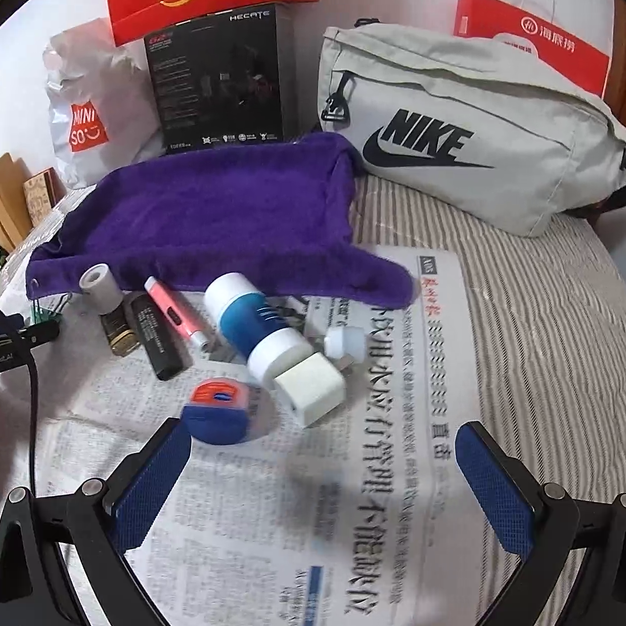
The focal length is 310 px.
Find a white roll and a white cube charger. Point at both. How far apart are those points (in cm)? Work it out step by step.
White roll: at (99, 285), depth ≈ 18.9 cm
White cube charger: at (310, 391), depth ≈ 15.5 cm
Difference in the image plane ≈ 17.6 cm
Depth difference = 18.9 − 15.5 = 3.4 cm
Straight-line distance = √(difference in the image plane² + depth difference²) = √(17.6² + 3.4²) = 17.9 cm
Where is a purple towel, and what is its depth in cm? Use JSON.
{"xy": [217, 211], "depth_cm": 29.2}
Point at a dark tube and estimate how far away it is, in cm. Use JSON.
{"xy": [156, 332], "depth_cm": 19.4}
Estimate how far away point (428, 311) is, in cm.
21.0
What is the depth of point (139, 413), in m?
0.169
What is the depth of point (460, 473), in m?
0.146
